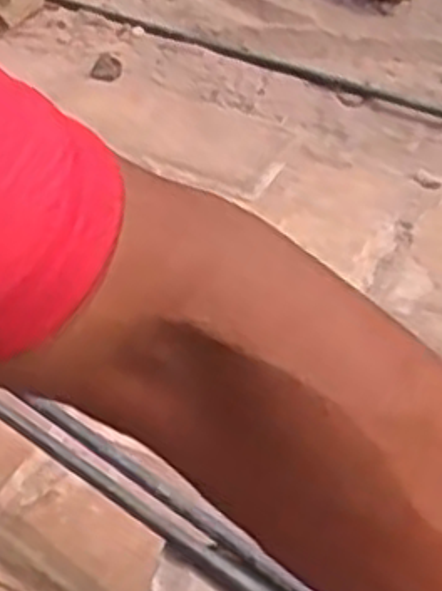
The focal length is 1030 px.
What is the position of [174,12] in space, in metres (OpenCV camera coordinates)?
(-0.043, -0.261, 0.932)

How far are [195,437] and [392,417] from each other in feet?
0.175

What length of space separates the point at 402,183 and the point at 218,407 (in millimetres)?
522

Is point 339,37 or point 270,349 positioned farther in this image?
point 339,37

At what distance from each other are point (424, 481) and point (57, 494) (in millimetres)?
325

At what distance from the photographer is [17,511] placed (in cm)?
55.8

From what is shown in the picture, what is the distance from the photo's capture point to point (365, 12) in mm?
903

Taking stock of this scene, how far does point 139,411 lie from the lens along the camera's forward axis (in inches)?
11.01

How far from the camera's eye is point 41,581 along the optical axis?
1.735ft

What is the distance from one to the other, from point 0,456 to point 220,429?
0.335 m

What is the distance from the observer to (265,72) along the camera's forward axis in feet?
2.835

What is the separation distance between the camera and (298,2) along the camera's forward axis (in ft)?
3.030

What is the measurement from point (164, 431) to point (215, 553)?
19.3cm

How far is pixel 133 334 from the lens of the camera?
0.849 feet

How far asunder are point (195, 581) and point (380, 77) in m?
0.532

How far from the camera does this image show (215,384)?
26.9cm

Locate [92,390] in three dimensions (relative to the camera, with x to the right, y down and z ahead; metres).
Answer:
(-0.033, 0.024, 0.273)

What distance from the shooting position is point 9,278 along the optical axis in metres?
0.227

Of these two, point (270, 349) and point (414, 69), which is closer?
point (270, 349)

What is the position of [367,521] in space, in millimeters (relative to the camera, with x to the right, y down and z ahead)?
(38, 58, 274)
